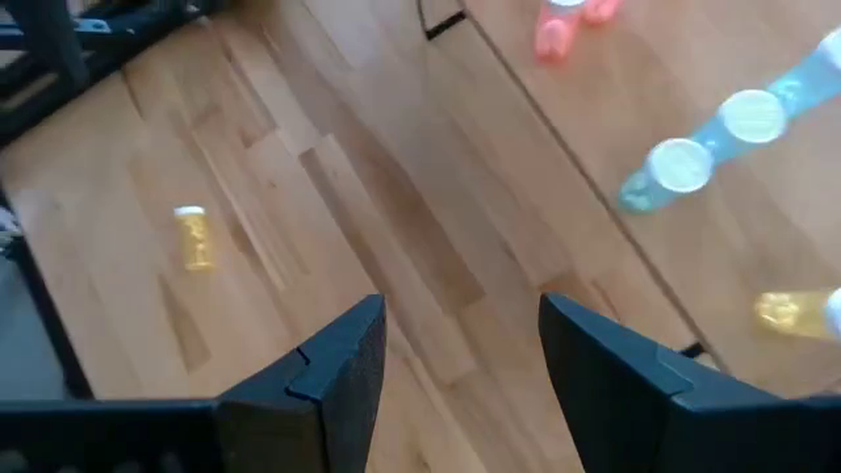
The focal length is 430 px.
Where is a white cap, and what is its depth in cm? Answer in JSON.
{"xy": [678, 159], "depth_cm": 20.0}
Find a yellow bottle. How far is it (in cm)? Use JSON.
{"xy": [802, 314], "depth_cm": 23.9}
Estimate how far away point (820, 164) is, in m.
0.250
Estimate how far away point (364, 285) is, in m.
0.425
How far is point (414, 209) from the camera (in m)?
0.429
